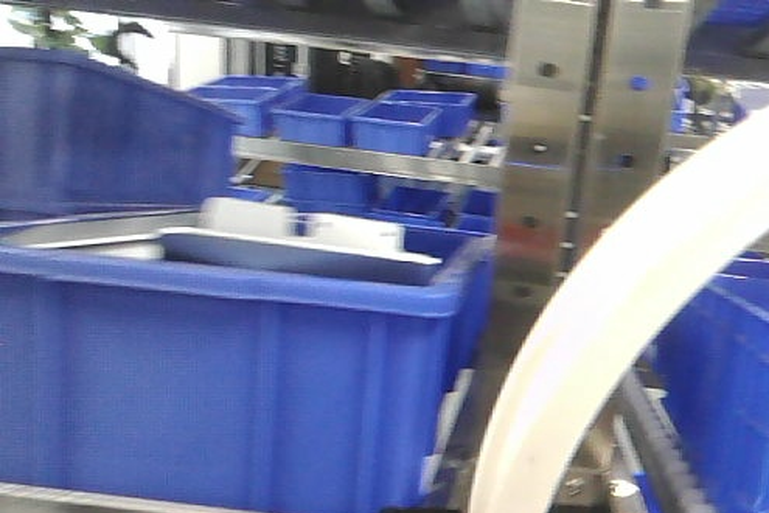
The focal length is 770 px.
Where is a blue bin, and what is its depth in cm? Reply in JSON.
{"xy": [98, 139], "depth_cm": 83.8}
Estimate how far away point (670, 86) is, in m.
0.50
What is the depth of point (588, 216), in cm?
53.6
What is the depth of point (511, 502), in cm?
9.6
